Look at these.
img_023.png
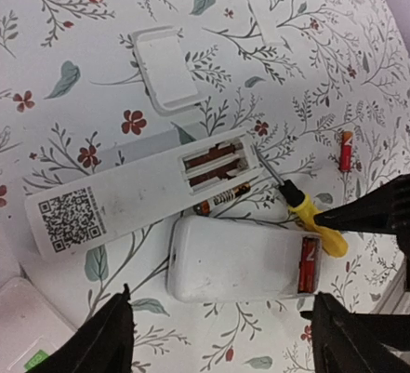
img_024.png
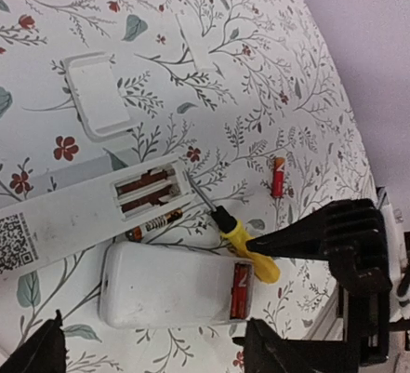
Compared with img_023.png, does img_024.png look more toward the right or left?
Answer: right
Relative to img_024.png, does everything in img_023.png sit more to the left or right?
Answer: right
